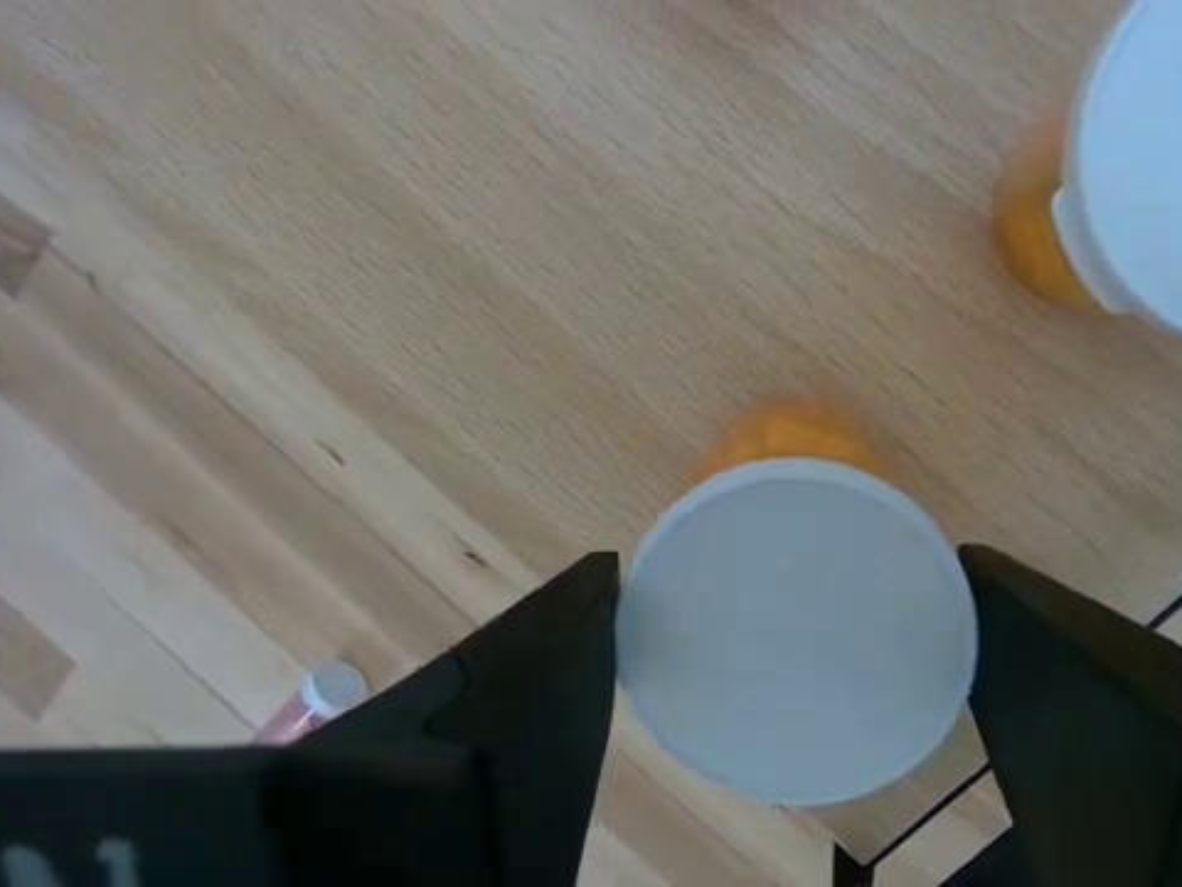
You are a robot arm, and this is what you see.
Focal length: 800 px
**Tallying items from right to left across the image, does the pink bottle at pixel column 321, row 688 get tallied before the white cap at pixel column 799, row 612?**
no

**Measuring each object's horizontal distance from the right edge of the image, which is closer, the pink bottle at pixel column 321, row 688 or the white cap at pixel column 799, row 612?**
the white cap

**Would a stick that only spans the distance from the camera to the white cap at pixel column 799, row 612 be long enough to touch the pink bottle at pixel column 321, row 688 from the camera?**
no

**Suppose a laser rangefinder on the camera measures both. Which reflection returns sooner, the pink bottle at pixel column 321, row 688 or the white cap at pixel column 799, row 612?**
the white cap

